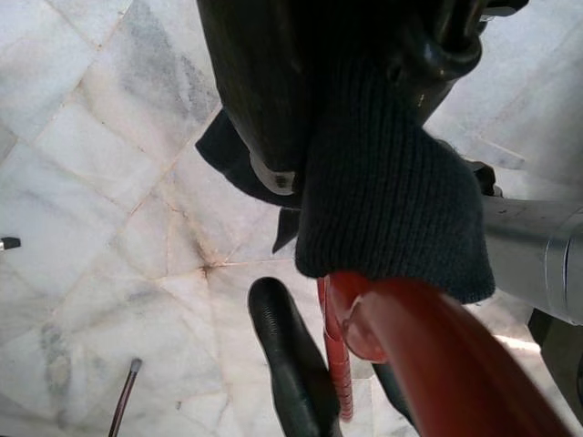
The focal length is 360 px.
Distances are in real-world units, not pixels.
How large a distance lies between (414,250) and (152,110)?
820mm

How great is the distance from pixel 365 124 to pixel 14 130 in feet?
3.25

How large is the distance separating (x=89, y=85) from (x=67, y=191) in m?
0.25

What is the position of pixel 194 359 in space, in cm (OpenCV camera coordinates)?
(-26.0, 36.1, 97.9)

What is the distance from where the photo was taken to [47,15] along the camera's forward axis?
2.386 ft

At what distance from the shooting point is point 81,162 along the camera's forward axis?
32.17 inches

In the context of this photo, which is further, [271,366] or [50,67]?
[50,67]

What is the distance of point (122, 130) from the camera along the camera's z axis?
79.0cm

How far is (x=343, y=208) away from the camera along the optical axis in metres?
0.06

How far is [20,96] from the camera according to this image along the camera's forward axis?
77.8 centimetres

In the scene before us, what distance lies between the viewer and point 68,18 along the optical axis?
72.7cm

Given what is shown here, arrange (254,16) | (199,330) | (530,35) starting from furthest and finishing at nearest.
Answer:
(199,330), (530,35), (254,16)

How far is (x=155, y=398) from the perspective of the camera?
40.47 inches

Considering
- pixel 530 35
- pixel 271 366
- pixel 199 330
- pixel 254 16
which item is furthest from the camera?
pixel 199 330

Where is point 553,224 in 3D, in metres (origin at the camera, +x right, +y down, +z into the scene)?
(0.184, -0.001, 0.251)

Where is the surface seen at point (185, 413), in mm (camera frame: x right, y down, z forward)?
(-305, 545, 1045)

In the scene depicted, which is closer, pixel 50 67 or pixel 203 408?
pixel 50 67

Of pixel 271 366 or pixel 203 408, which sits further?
pixel 203 408

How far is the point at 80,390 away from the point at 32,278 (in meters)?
0.36

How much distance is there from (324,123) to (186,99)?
0.78 metres

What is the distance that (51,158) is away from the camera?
2.683 feet

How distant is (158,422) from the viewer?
1.06 metres

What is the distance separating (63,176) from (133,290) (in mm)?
319
